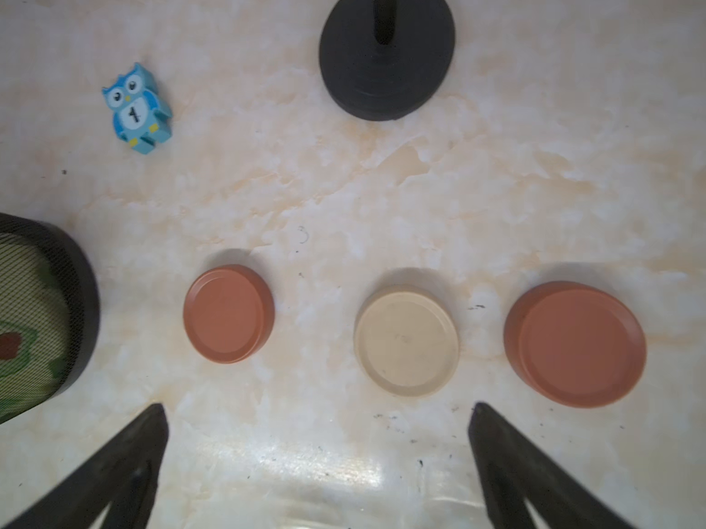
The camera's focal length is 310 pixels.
Operator: Report the depth value at point (29, 491). I need it in centimetres. Spell it out.
Robot: Thirty centimetres.
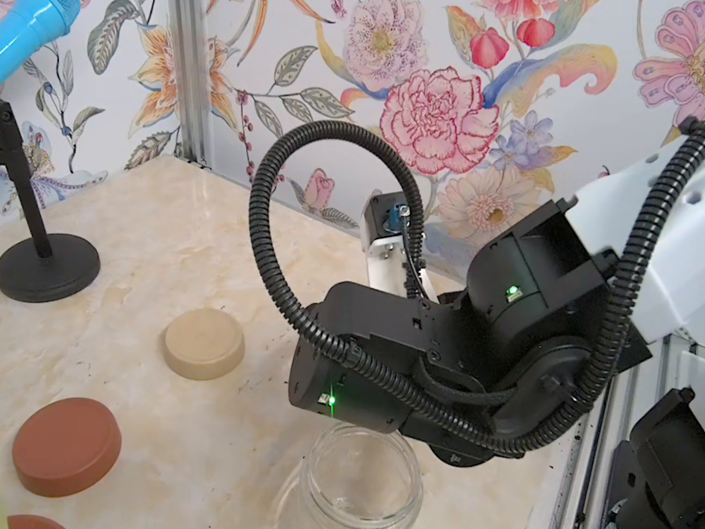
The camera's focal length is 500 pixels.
Operator: Report the depth value at point (389, 55). I need it in centimetres. Spell it out.
Robot: Sixty-nine centimetres.
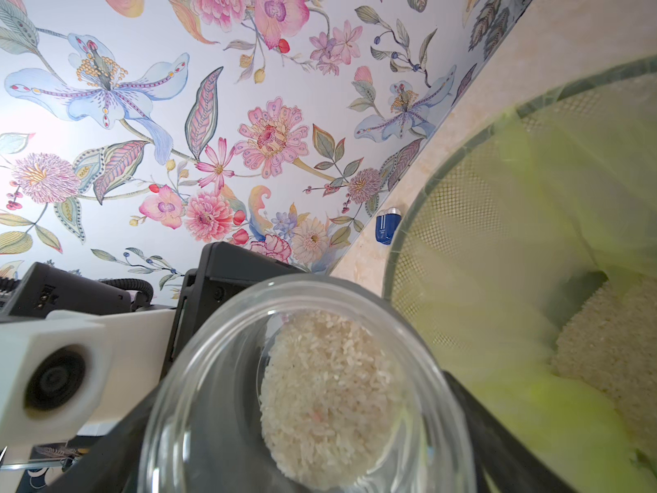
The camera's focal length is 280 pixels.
Operator: Report the depth value at point (237, 102). I need it in centimetres. Spell it out.
Robot: Fifty centimetres.
